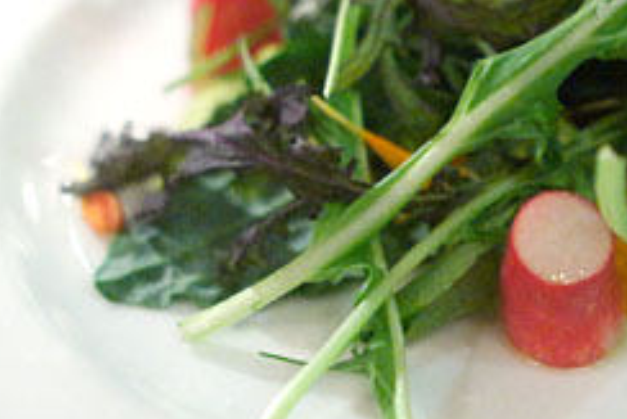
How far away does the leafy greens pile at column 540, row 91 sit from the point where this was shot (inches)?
Roughly 12.1 inches from the viewpoint.
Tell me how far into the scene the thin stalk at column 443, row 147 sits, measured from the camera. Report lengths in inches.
Looks like 12.0 inches.
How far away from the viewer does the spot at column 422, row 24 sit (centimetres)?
Maybe 34.0 centimetres.
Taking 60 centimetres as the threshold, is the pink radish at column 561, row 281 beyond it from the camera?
no
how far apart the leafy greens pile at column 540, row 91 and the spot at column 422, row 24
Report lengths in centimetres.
That's roughly 4.0 centimetres.
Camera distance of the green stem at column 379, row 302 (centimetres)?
I'd estimate 30.0 centimetres.
